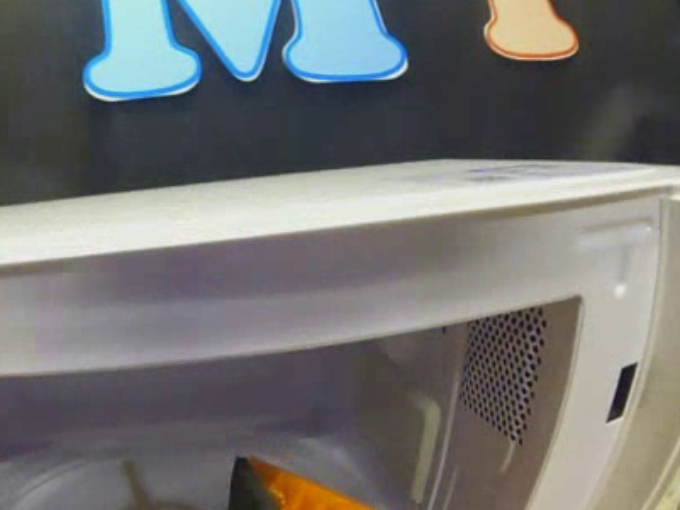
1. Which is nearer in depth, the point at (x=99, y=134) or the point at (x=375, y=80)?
The point at (x=99, y=134).
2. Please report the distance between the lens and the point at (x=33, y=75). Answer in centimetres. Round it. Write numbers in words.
Forty-four centimetres.
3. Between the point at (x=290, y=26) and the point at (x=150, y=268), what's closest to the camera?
The point at (x=150, y=268).
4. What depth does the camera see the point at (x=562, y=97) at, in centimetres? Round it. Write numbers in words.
Sixty-five centimetres.
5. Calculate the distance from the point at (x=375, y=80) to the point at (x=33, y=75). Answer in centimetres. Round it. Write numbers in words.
Thirty-five centimetres.
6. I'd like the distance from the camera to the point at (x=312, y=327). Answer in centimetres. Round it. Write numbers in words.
Twelve centimetres.
